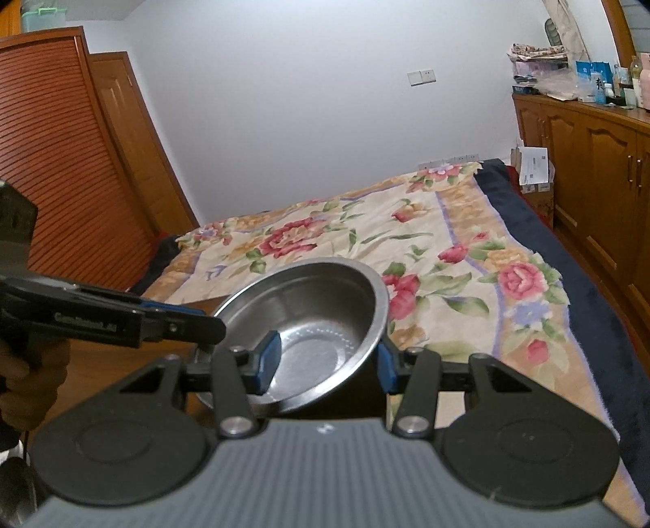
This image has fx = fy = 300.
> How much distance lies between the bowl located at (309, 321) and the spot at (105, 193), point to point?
1350 mm
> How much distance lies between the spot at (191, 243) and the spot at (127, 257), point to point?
326 mm
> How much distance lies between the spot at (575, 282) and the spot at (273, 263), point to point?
866 mm
